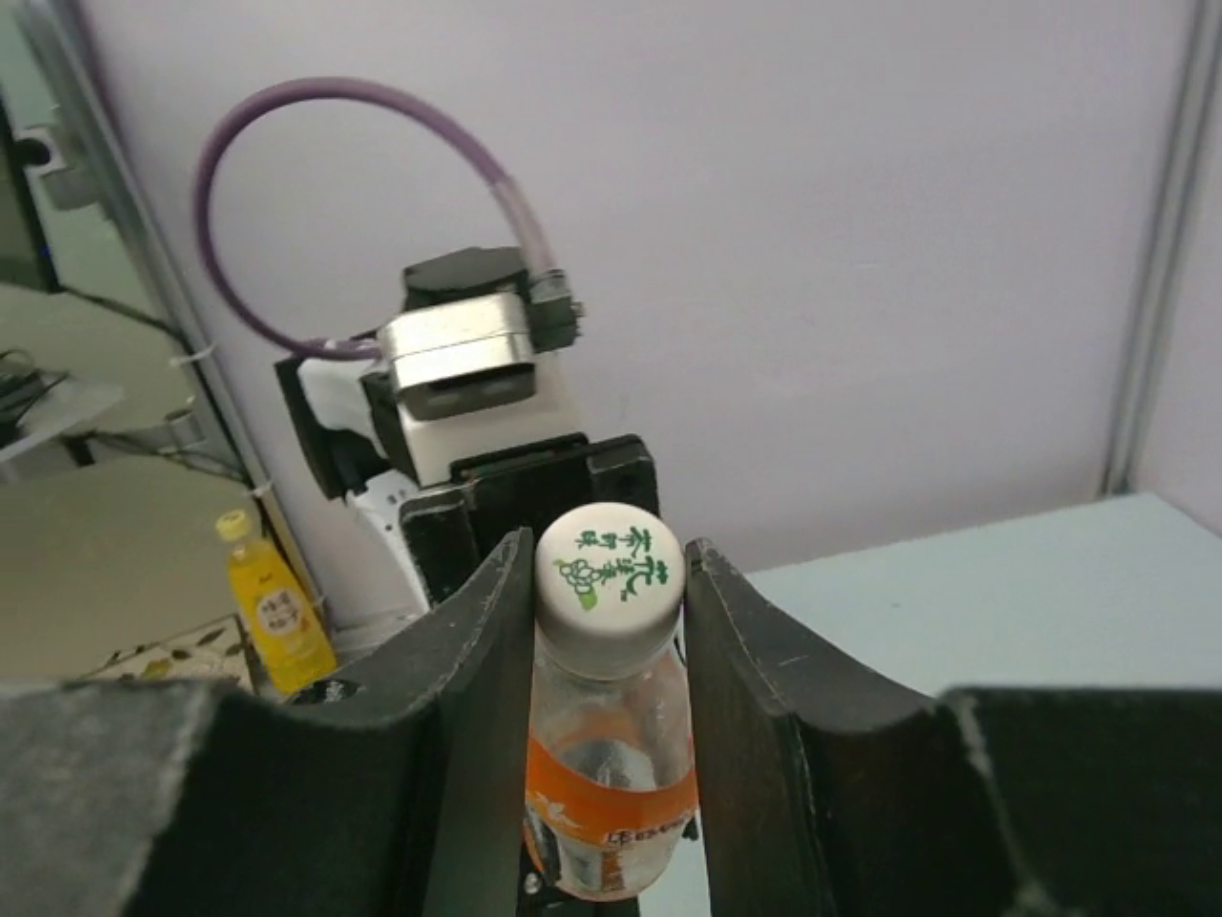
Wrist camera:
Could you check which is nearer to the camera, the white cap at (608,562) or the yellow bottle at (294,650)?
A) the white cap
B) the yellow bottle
A
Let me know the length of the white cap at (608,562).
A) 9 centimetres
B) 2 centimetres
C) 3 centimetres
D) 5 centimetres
C
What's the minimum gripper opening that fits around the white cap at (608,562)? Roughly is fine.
2 centimetres
